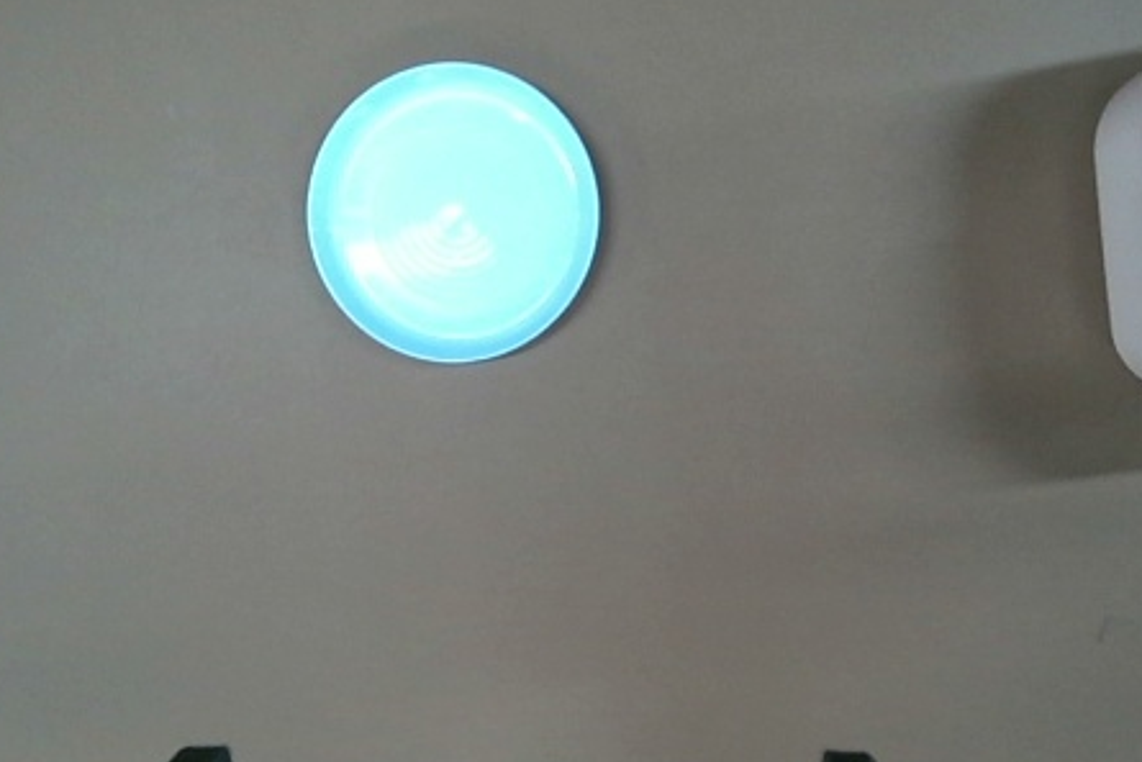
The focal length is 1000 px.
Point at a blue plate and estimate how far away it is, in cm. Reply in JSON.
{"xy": [452, 196], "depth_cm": 63.5}
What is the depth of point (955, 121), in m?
0.619
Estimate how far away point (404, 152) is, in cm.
63.2
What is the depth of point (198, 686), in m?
0.696
